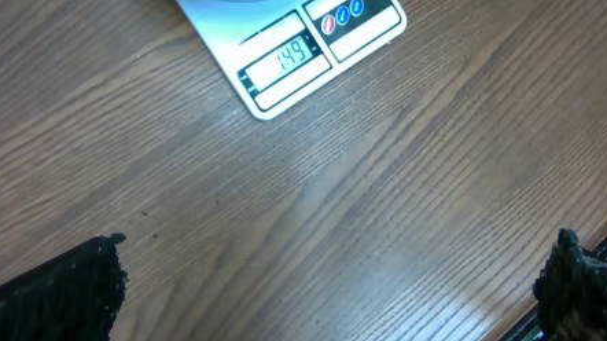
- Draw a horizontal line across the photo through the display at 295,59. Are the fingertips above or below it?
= below
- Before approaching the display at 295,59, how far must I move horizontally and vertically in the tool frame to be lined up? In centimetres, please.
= left: 3.6, then down: 5.2
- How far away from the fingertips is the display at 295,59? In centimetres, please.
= 27.4
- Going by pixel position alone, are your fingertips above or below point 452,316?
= above
